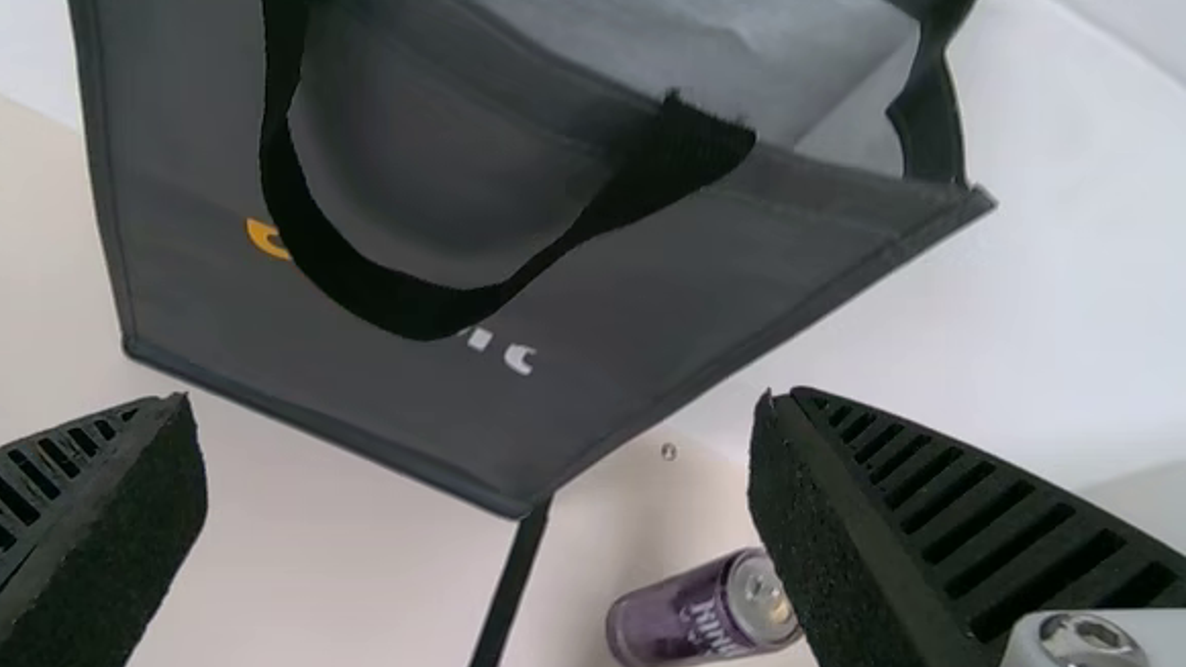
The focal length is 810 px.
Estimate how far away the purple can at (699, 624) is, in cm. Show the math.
Real span ≈ 5.1 cm
Edge pixels: (680, 573), (713, 659)
Span in pixels = √((713 - 680)² + (659 - 573)²) = 92 px
Distance = focal length × real span / span in pixels = 810 × 5.1 / 92 = 44.9 cm
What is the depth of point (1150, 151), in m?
0.347
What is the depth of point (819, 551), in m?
0.090
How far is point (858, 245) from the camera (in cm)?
25.1
